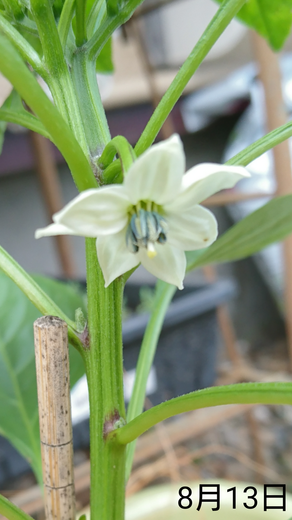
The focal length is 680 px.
real length of the white flower seen at x=149, y=214? Roughly is fine.
Physically, the white flower seen at x=149, y=214 is about 3 cm in length.
please estimate depth for the white flower seen at x=149, y=214
Roughly is fine.
The estimated depth of the white flower seen at x=149, y=214 from the camera is 10 cm.
